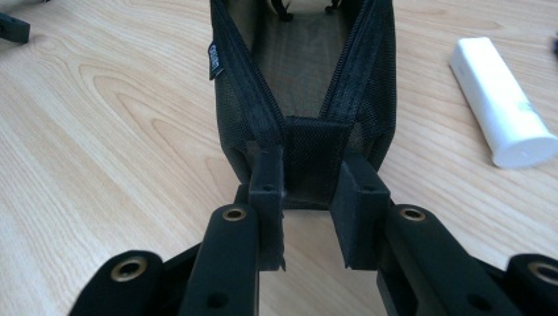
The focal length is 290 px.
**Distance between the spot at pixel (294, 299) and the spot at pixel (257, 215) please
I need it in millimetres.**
74

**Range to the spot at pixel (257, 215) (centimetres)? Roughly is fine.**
7

